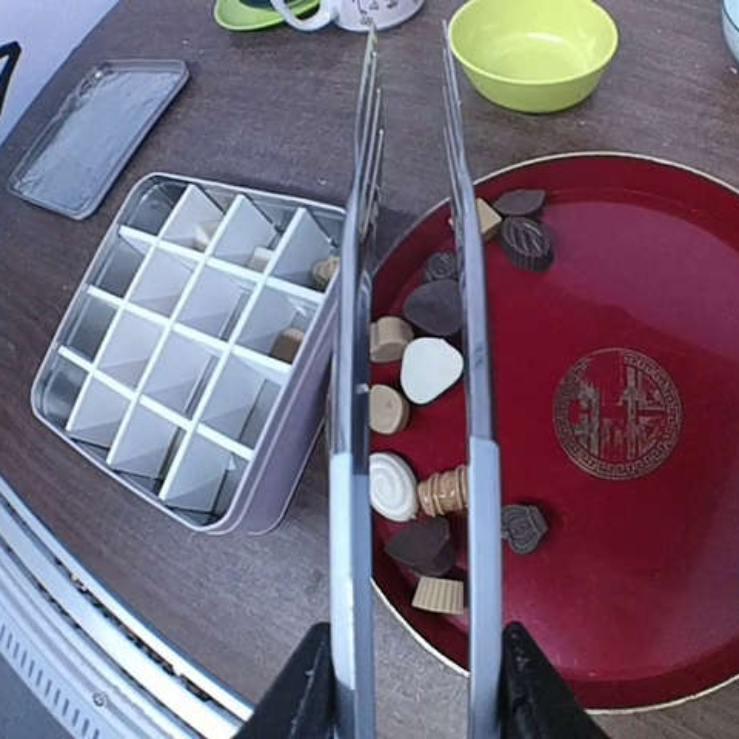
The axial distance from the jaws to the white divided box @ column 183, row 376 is 0.207m.
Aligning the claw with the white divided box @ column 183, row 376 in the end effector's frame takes 0.139m left and 0.039m down.
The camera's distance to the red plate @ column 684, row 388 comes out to 0.253m.
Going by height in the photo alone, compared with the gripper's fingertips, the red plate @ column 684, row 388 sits higher.
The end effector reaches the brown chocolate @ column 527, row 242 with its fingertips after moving 0.063m right, 0.037m up and 0.222m forward.
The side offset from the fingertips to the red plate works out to 0.145m right.
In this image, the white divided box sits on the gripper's left.
